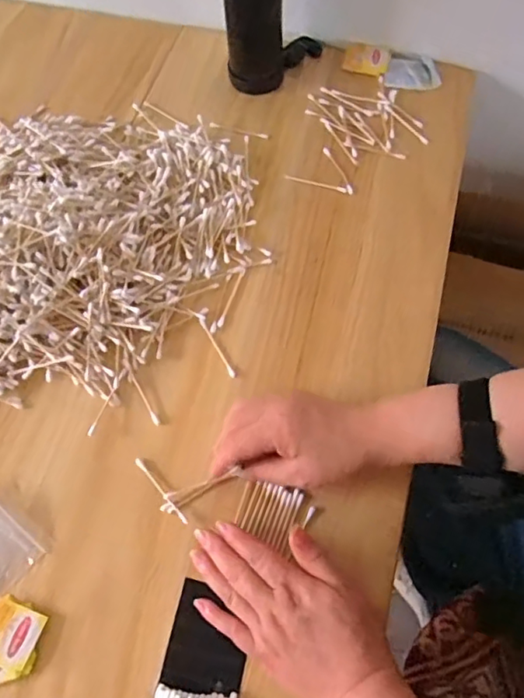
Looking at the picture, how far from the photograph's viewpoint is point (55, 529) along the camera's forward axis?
1.536ft

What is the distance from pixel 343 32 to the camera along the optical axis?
30.54 inches

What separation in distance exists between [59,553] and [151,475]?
3.76 inches

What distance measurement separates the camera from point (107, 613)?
0.44 m

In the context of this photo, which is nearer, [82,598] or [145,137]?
[82,598]

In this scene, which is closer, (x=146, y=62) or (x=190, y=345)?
(x=190, y=345)

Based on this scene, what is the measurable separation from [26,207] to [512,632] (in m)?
0.60

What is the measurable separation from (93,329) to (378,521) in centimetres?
30.8

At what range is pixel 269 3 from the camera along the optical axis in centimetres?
61.4

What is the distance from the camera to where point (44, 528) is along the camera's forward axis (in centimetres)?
46.8

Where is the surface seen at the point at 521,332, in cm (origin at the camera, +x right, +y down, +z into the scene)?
(37.5, -2.4, 80.7)

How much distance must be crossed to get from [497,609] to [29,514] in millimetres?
415

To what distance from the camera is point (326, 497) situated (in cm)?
46.5

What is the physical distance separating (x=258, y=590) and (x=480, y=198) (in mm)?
653

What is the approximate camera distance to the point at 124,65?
767 mm

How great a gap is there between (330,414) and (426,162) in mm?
366

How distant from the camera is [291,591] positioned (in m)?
0.40

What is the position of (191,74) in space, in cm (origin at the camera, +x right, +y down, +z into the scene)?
(-9.2, -35.9, 72.9)

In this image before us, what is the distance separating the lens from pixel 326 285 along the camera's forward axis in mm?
569

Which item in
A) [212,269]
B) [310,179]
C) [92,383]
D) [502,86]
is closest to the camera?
[92,383]

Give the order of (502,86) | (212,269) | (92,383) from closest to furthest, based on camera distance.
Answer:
(92,383), (212,269), (502,86)

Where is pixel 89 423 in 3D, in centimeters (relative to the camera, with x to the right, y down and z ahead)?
(-15.5, 6.7, 50.4)

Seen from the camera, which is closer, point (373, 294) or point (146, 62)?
point (373, 294)
